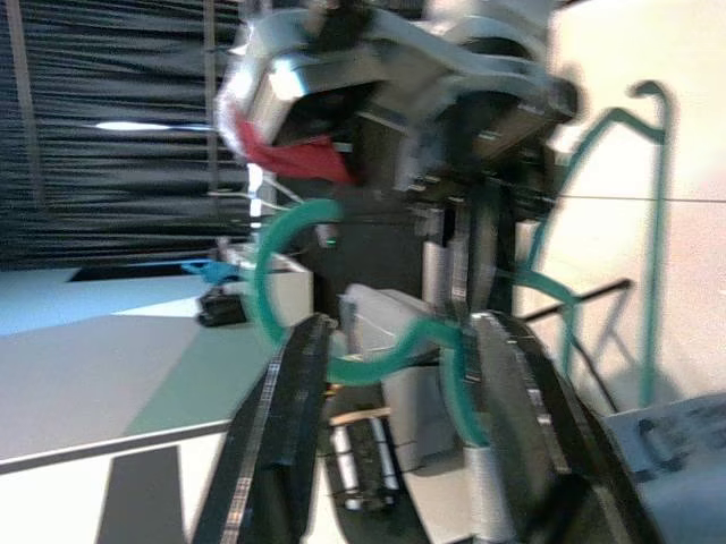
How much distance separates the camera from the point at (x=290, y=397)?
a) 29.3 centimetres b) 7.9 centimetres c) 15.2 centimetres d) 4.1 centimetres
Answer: b
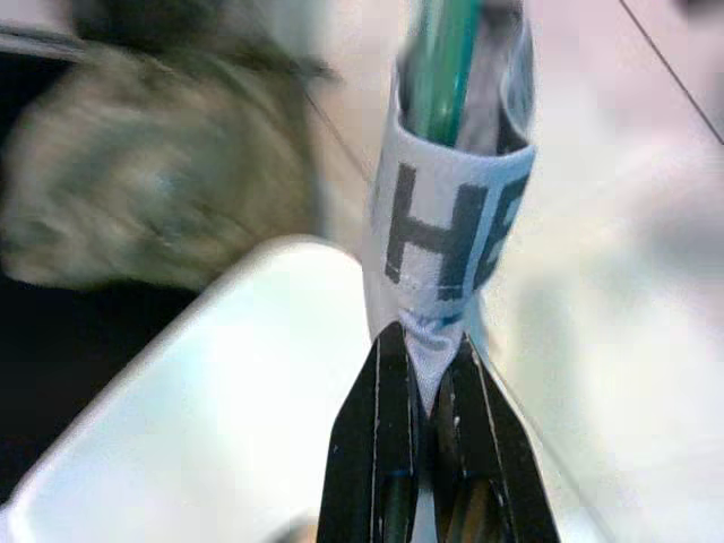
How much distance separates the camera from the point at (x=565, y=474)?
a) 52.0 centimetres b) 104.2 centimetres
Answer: b
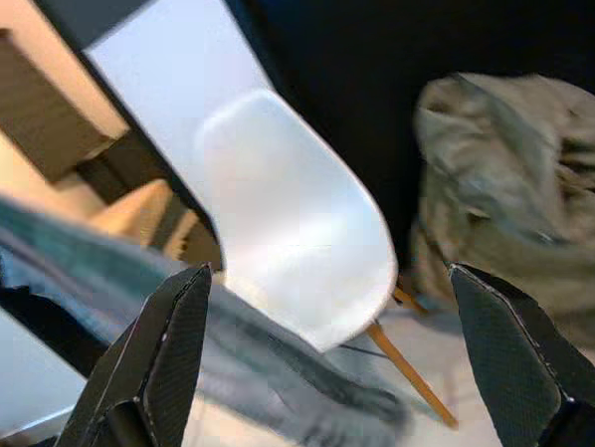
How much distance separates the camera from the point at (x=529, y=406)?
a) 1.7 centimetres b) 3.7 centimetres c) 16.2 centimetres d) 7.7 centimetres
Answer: d
